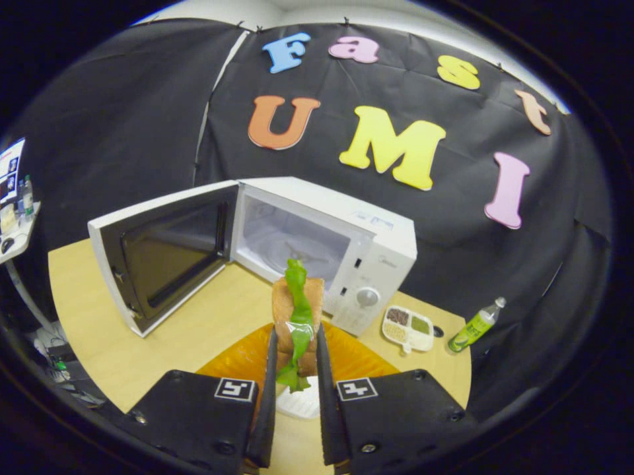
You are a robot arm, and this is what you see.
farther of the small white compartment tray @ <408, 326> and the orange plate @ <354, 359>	the small white compartment tray
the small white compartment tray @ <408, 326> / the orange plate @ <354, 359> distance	49.2 cm
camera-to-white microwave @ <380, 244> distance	35.2 cm
